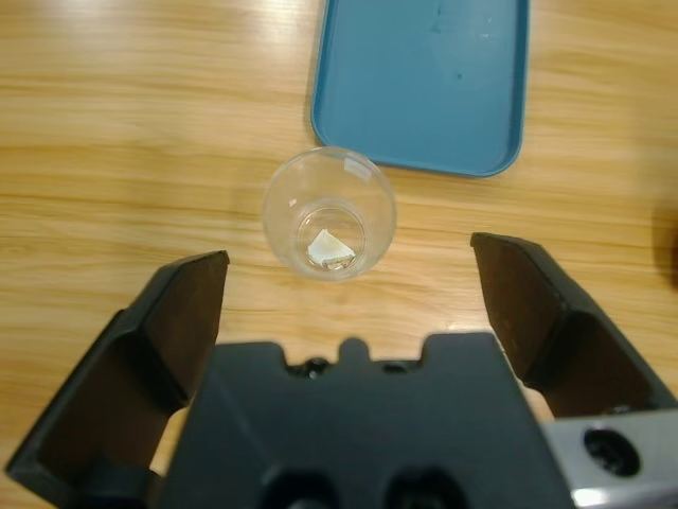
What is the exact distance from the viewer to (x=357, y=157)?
175 mm

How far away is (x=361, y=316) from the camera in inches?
9.55

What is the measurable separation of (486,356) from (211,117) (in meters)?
0.27

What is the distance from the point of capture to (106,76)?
249mm

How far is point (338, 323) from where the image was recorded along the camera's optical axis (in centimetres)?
24.1

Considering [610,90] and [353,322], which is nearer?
[353,322]

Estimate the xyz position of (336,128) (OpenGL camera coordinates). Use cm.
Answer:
(-0.8, 11.8, -25.3)

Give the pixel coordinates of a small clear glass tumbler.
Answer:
[328,213]

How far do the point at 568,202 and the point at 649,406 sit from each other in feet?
0.83

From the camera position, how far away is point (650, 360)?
0.25 meters

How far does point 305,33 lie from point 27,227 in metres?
0.27

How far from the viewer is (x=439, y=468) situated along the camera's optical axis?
41mm

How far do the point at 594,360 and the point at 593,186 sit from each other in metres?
0.26

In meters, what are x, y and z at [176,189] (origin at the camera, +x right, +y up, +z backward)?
(-0.132, 0.066, -0.244)

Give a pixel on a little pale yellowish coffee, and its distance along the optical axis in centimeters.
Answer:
(331, 248), 24.0 centimeters

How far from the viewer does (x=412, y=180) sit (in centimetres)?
25.3

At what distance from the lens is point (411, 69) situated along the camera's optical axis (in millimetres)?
260

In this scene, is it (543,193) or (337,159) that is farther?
(543,193)
